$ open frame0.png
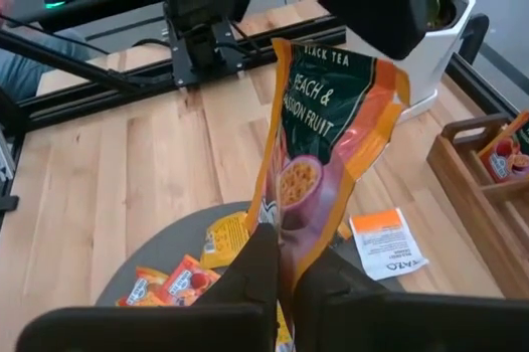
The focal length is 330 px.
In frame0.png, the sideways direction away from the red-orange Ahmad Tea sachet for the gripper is left.
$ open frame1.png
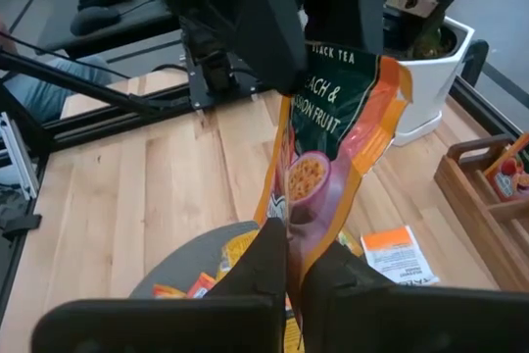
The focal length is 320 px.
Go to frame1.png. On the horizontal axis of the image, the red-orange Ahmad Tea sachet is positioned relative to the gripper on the right.
